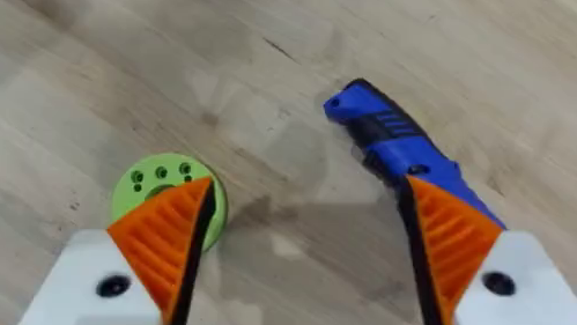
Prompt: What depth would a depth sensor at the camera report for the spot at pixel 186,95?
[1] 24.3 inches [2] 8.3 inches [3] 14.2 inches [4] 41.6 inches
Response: [3] 14.2 inches

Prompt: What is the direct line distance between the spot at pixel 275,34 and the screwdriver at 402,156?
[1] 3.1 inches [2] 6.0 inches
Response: [2] 6.0 inches

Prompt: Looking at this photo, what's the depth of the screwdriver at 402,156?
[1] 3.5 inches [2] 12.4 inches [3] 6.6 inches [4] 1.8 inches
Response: [2] 12.4 inches

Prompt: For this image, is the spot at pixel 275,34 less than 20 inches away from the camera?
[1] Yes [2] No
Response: [1] Yes

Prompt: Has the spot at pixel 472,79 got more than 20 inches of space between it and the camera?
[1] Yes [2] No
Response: [2] No

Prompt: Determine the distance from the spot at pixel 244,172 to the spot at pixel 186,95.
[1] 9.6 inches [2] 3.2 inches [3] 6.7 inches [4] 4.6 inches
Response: [2] 3.2 inches

